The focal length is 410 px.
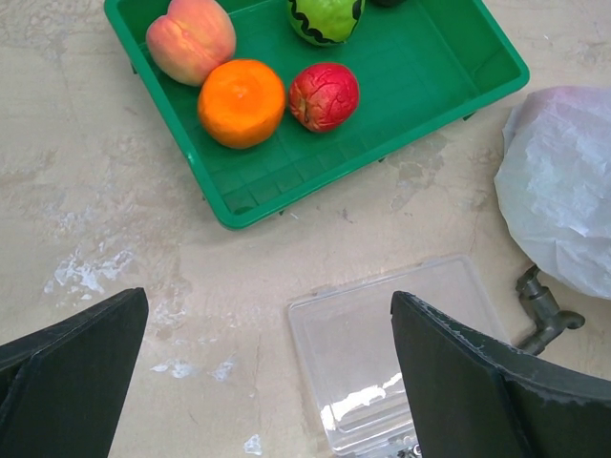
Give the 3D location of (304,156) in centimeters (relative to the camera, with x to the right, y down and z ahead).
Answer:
(-0.2, -7.5, 42.8)

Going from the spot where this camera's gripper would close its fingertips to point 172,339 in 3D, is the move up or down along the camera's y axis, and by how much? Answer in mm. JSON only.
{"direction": "down", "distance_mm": 72}

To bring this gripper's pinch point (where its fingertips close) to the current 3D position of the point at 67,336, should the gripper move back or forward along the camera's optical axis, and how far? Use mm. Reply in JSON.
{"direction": "back", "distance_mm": 54}

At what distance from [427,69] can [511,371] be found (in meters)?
0.478

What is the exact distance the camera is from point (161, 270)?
1.218 ft

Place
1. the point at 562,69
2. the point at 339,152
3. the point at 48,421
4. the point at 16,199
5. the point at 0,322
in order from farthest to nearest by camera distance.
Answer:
the point at 562,69, the point at 339,152, the point at 16,199, the point at 0,322, the point at 48,421

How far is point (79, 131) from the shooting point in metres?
0.384

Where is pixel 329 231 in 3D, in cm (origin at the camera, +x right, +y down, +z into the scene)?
(2.4, 0.2, 41.8)

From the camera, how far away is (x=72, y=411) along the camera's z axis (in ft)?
0.306

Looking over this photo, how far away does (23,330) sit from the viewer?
33.3 cm

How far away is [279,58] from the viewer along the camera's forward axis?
44.9cm

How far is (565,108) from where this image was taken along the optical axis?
15.38 inches

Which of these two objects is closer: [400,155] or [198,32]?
[198,32]

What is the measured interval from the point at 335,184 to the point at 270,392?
0.703 ft

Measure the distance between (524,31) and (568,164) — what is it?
264mm

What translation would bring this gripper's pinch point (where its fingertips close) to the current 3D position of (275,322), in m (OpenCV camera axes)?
(-0.014, 0.062, 0.236)

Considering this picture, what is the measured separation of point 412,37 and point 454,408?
49.8 centimetres

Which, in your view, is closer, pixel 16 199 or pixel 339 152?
pixel 16 199

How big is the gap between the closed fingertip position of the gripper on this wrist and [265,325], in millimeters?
243

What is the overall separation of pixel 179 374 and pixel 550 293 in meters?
0.375

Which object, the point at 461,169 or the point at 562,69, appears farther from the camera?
the point at 562,69

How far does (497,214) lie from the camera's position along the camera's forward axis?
46.9cm

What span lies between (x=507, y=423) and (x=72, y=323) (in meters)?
0.101

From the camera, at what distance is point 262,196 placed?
406mm

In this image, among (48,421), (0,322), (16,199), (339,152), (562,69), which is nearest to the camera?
(48,421)

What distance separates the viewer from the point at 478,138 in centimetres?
48.8

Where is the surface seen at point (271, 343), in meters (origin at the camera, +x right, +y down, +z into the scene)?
(-0.032, 0.106, 0.378)
